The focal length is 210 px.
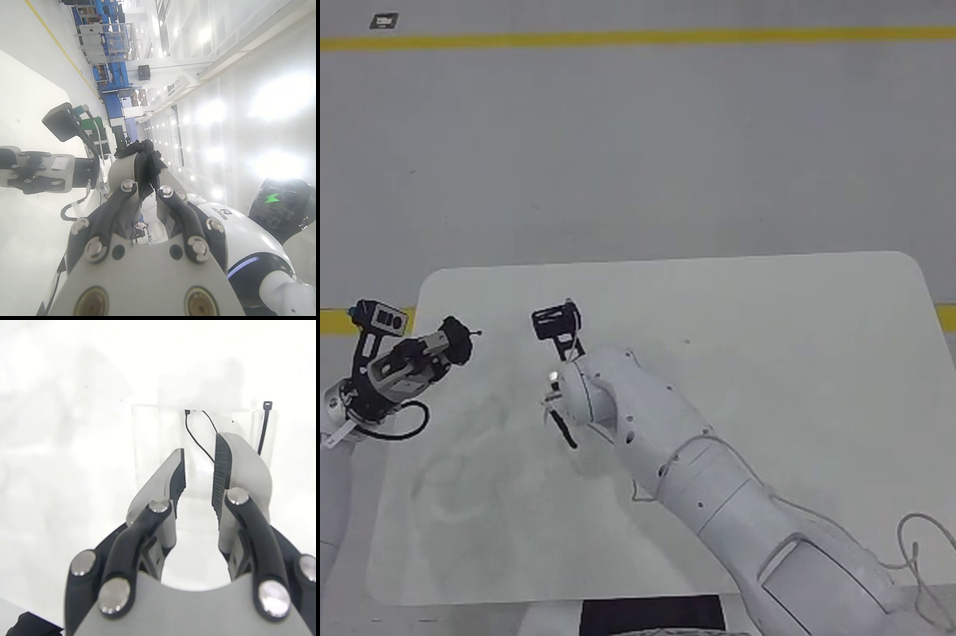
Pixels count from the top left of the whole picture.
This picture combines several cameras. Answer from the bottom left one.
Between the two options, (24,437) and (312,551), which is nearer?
(312,551)

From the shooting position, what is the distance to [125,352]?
0.537ft

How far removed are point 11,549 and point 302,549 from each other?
330mm

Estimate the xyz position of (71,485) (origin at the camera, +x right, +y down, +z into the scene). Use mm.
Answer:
(-85, 4, 239)

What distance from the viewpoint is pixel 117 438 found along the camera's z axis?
0.650 feet

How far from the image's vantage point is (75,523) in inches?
10.17

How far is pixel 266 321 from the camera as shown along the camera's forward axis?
120 millimetres

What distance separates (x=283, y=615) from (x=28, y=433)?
0.249 meters

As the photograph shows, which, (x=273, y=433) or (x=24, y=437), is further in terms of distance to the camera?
(x=24, y=437)

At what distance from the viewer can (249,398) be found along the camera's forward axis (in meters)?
0.144

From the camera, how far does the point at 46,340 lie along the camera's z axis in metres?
0.183

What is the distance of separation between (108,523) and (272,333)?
229 mm

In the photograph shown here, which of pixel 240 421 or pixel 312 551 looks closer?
pixel 240 421

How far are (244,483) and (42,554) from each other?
283 millimetres

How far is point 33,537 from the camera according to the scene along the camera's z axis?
0.947ft

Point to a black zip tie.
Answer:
(263,427)

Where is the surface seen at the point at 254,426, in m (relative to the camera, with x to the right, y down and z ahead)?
(0.076, -0.041, 0.151)

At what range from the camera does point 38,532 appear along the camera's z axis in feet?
0.927

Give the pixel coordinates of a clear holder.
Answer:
(150, 441)
